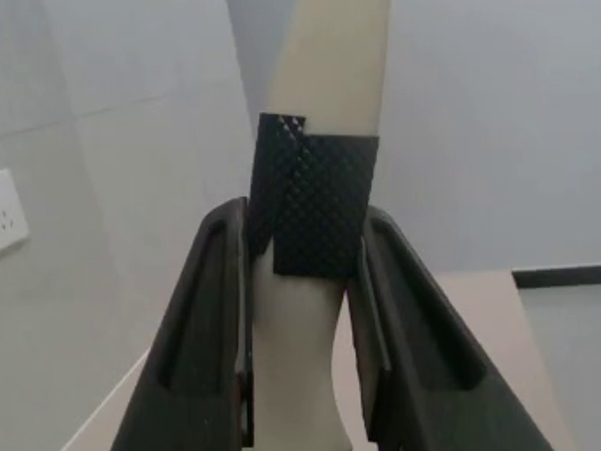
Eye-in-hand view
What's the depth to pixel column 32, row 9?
about 67 centimetres
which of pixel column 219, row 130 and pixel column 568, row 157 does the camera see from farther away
pixel column 568, row 157
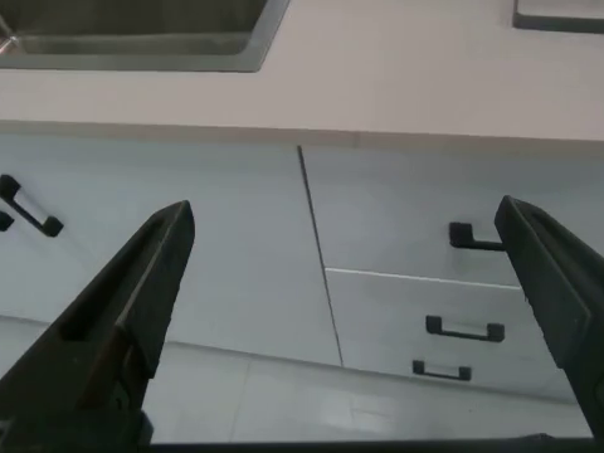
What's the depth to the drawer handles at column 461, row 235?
about 35 centimetres
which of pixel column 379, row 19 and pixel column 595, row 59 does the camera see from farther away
pixel column 379, row 19
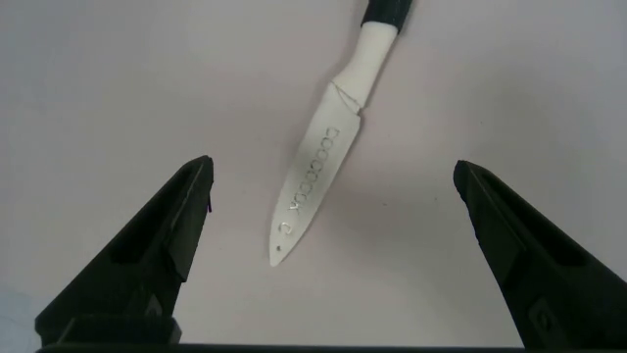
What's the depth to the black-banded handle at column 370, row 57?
about 19 centimetres
